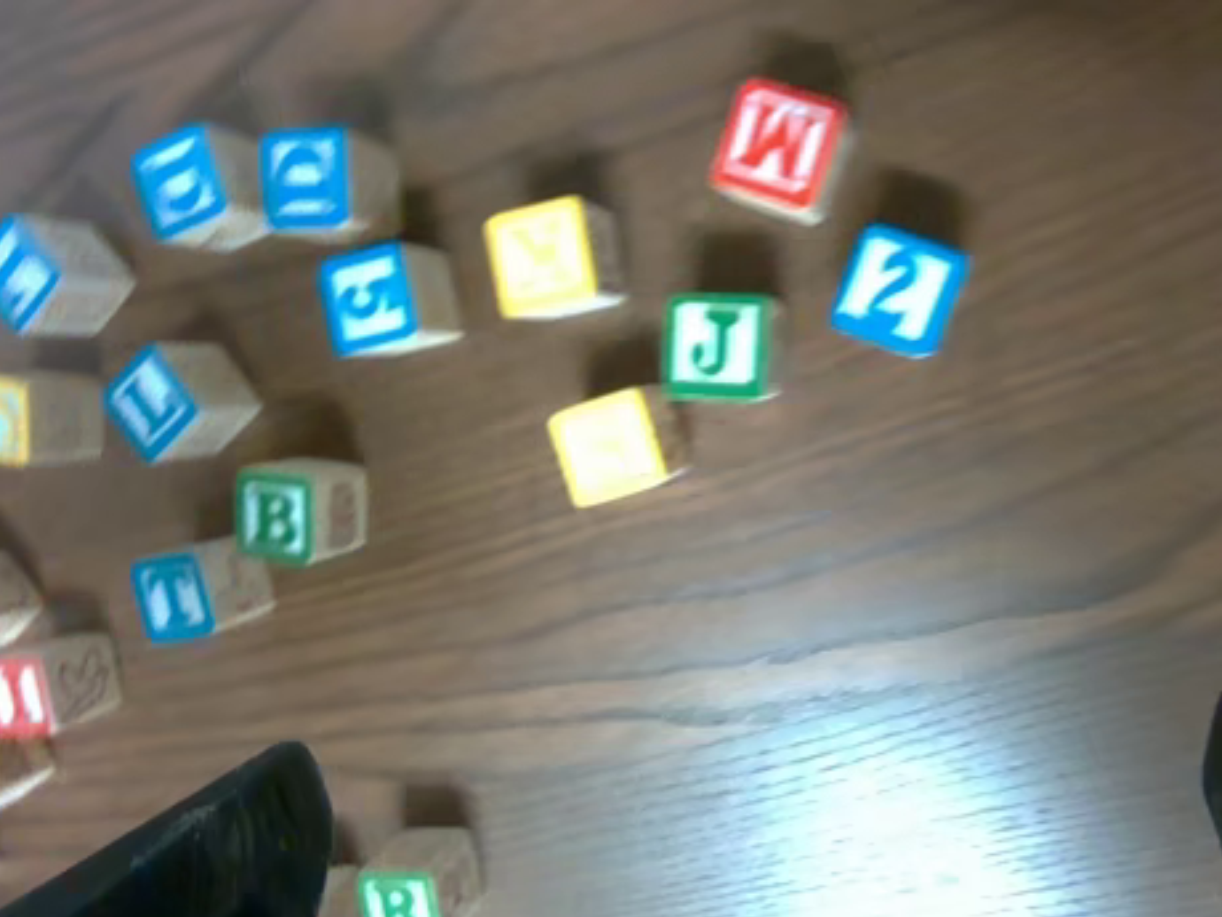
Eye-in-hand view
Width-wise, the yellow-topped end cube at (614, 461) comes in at 3.3 centimetres.
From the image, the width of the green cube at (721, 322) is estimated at 3.1 centimetres.
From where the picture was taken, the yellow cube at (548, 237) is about 25.6 centimetres away.
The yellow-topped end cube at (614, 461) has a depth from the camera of 26.2 centimetres.
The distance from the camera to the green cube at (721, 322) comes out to 24.9 centimetres.
